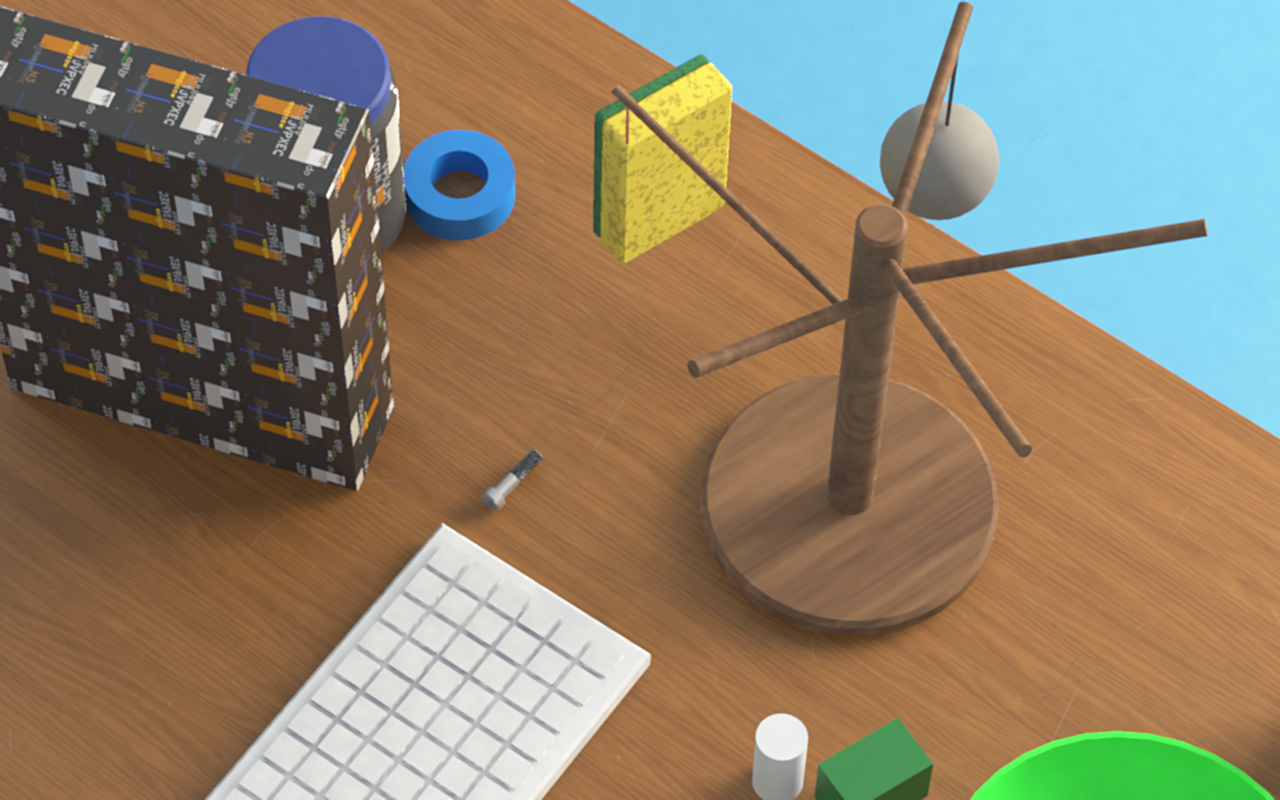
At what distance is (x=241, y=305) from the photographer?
180.8 cm

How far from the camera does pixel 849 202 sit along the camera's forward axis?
2.027 meters

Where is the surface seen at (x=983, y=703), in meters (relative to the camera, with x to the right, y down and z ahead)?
(0.172, 0.152, 1.865)

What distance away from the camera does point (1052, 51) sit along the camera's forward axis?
288.9 cm

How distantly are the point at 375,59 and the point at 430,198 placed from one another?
114mm

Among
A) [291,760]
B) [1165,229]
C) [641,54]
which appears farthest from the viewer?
[641,54]

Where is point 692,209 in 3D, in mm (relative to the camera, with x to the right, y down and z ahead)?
(26, -96, 1880)

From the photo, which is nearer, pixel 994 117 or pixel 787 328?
pixel 787 328

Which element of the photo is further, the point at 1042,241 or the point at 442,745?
the point at 1042,241

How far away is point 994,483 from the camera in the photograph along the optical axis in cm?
191.9

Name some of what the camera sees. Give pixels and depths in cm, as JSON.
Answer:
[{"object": "bolt", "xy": [510, 481], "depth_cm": 191.9}, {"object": "cylinder", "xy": [779, 757], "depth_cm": 179.4}]

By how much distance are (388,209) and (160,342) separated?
169 mm

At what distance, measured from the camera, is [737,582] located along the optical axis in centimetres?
188.9

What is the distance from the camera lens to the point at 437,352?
1.972m

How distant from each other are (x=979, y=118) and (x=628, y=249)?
0.192 meters

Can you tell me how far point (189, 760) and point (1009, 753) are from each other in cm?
40.6

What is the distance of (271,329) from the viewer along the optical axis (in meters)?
1.818

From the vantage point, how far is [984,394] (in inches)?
63.37
